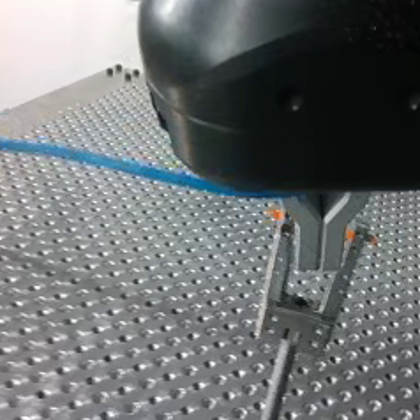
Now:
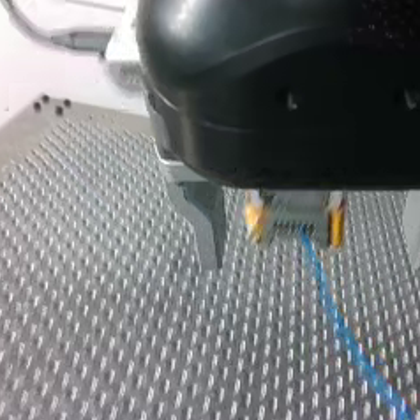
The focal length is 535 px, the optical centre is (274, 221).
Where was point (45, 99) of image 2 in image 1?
[118, 68]
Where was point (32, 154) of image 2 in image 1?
[91, 104]
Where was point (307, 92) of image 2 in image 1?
on the gripper
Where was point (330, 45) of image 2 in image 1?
on the gripper
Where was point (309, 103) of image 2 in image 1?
on the gripper
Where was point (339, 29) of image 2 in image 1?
on the gripper
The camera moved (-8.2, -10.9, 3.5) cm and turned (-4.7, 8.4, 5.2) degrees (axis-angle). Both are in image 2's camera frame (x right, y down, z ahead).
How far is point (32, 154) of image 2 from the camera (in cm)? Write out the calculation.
Same point in image 1: (91, 104)
Lens distortion: small
Without the rotation = (91, 104) rotated by (4.7, -8.4, -5.2) degrees = (-20, 70)
Parallax in y = 70 - 154 = -84 px
Pixels from centre = 70 - 221 = -151 px
Depth = (focal length × move down - pixels from centre × move ahead) / parallax = (535 × (-10.9) - (-151) × 3.5) / (-84) = (-5831.5 - (-528.5)) / (-84) = -5303 / (-84) = 63.1 cm
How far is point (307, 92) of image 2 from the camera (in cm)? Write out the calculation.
Same point in image 1: it moves with the camera, so can't triangulate
Estimated depth ≈ 8.0 cm
